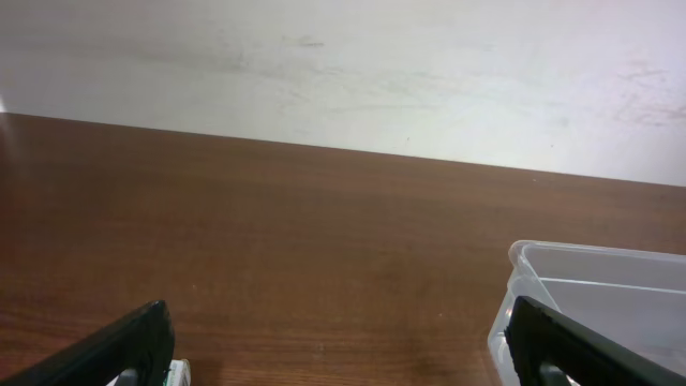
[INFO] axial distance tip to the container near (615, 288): 0.156 m
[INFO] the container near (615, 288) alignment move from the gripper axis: 0.229 m to the right and 0.128 m down
